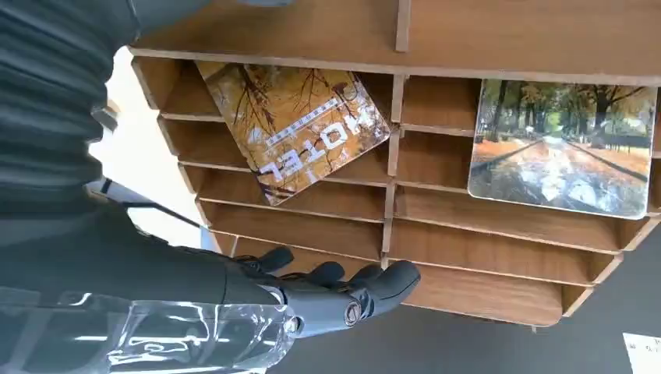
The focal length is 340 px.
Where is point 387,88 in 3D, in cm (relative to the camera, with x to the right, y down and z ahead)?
(2.0, -3.6, 12.1)

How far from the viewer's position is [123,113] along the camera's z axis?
324 mm

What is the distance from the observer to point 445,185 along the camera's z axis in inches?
5.08

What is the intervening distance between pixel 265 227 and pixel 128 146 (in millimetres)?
301

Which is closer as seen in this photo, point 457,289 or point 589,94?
point 589,94

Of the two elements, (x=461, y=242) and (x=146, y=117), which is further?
(x=146, y=117)

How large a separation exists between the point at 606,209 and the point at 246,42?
0.416ft

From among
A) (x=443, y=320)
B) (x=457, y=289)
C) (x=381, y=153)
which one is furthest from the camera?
(x=443, y=320)

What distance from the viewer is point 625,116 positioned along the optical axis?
10.4 centimetres

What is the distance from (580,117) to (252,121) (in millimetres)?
111

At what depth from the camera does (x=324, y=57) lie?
0.104 meters

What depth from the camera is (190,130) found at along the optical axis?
15.5 cm

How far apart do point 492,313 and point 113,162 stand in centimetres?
47.2

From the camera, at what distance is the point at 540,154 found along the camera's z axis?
0.108 metres

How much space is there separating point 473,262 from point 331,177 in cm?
8.3

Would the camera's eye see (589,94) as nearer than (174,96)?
Yes

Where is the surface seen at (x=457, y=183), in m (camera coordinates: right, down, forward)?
(0.048, -0.002, 0.129)

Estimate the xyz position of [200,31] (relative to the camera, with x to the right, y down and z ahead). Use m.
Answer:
(-0.045, -0.055, 0.116)

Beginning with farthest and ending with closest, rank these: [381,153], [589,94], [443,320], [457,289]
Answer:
[443,320], [457,289], [381,153], [589,94]

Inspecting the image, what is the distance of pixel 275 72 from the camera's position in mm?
125

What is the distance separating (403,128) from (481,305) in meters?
0.117

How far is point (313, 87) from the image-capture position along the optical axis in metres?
0.122

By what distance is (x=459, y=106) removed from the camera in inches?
4.56
